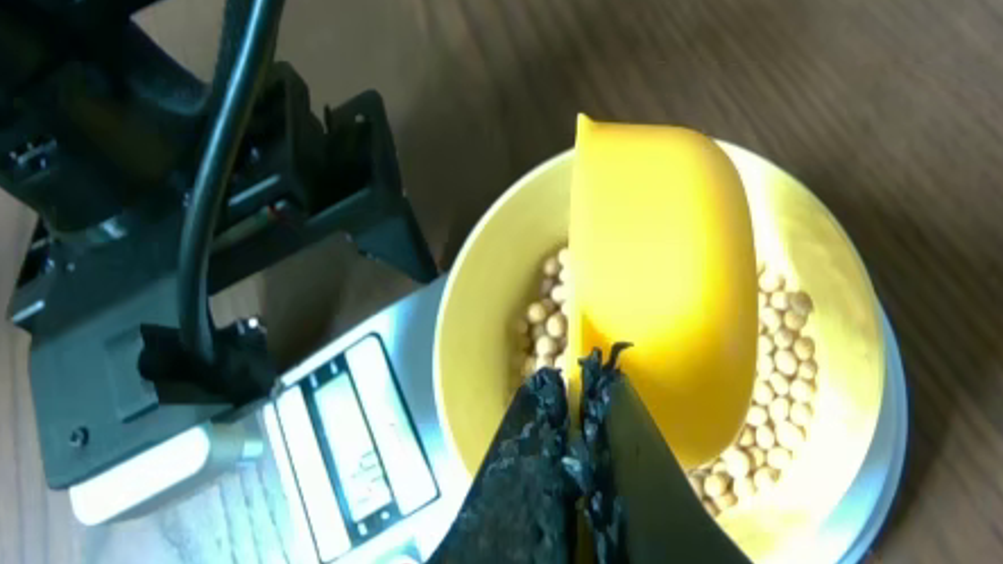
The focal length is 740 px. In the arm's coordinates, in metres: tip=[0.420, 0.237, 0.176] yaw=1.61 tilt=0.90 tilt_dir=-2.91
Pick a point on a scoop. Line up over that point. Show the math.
Scoop: at (664, 266)
Going straight down, the gripper lands at: (675, 499)
Gap right in the image ~ 0.016 m
Gap up in the image ~ 0.026 m
Image right, in the arm's axes = (cos(yaw), sin(yaw)) = (cos(1.61), sin(1.61)) = (-0.039, 0.999)
Image up, in the arm's axes = (-sin(yaw), cos(yaw)) = (-0.999, -0.039)
Move = gap right * image right + gap up * image up = 0.016 * (-0.039, 0.999) + 0.026 * (-0.999, -0.039) = (-0.027, 0.015) m
New position = tip + move = (0.420, 0.237) + (-0.027, 0.015) = (0.393, 0.252) m
Length of the move = sqrt((-0.027)**2 + 0.015**2) = 0.031 m
Already lined up (within 0.02 m)? 0.031 >= 0.02, so no
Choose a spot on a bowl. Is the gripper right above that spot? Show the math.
Bowl: at (800, 243)
Going straight down, the gripper lands at: (675, 499)
Gap right in the image ~ 0.045 m
Gap up in the image ~ 0.061 m
Image right, in the arm's axes = (cos(yaw), sin(yaw)) = (cos(1.61), sin(1.61)) = (-0.039, 0.999)
Image up, in the arm's axes = (-sin(yaw), cos(yaw)) = (-0.999, -0.039)
Move = gap right * image right + gap up * image up = 0.045 * (-0.039, 0.999) + 0.061 * (-0.999, -0.039) = (-0.063, 0.043) m
New position = tip + move = (0.420, 0.237) + (-0.063, 0.043) = (0.357, 0.280) m
Length of the move = sqrt((-0.063)**2 + 0.043**2) = 0.076 m
Lined up (within 0.02 m)? 0.076 >= 0.02, so no
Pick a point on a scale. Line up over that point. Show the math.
Scale: at (372, 476)
Going straight down, the gripper lands at: (675, 499)
Gap right in the image ~ -0.108 m
Gap up in the image ~ 0.008 m
Image right, in the arm's axes = (cos(yaw), sin(yaw)) = (cos(1.61), sin(1.61)) = (-0.039, 0.999)
Image up, in the arm's axes = (-sin(yaw), cos(yaw)) = (-0.999, -0.039)
Move = gap right * image right + gap up * image up = -0.108 * (-0.039, 0.999) + 0.008 * (-0.999, -0.039) = (-0.004, -0.108) m
New position = tip + move = (0.420, 0.237) + (-0.004, -0.108) = (0.416, 0.129) m
Length of the move = sqrt((-0.004)**2 + (-0.108)**2) = 0.108 m
Already lined up (within 0.02 m)? 0.108 >= 0.02, so no
